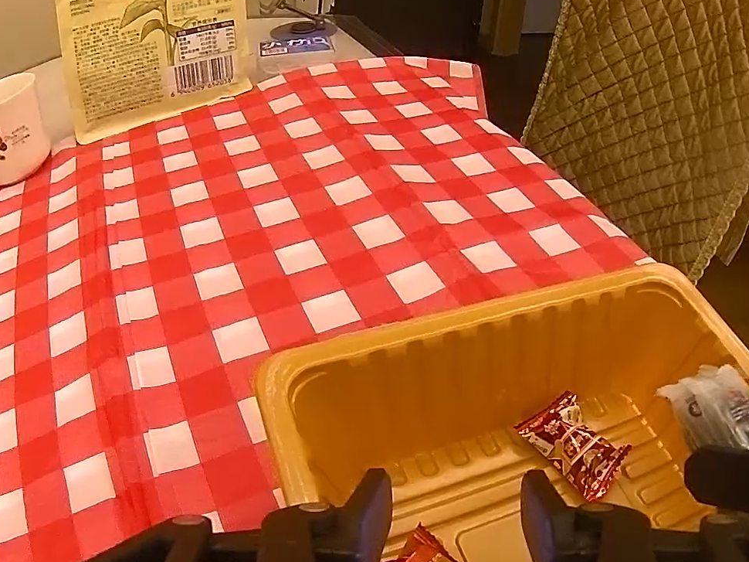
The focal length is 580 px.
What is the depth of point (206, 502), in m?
0.243
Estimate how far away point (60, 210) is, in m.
0.375
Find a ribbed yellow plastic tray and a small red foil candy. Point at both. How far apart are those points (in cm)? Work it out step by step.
Ribbed yellow plastic tray: at (428, 398), depth ≈ 25.8 cm
Small red foil candy: at (591, 461), depth ≈ 26.8 cm
Gap across the image ≈ 8.3 cm
Depth gap = 26.8 − 25.8 = 1.0 cm
Straight-line distance = √(gap across the image² + depth gap²) = √(8.3² + 1.0²) = 8.4 cm
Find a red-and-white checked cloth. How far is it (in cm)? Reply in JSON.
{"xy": [55, 384], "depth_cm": 27.3}
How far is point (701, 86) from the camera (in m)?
0.694
